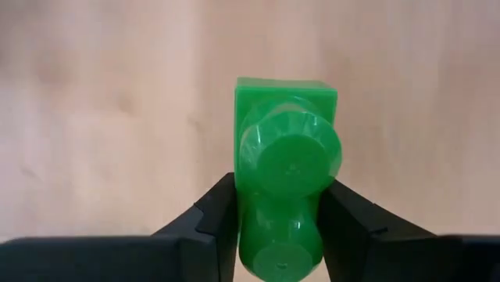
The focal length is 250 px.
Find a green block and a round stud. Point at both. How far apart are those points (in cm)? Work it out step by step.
Green block: at (286, 177), depth ~ 7.4 cm
Round stud: at (291, 163), depth ~ 7.2 cm
Gap in the image plane ~ 0.4 cm
Depth gap = 7.4 - 7.2 = 0.2 cm
Total distance = sqrt(gap in the image plane**2 + depth gap**2) = sqrt(0.4**2 + 0.2**2) = 0.4 cm
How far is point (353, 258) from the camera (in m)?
0.067
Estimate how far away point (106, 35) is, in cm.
16.9
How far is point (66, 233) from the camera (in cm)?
18.8
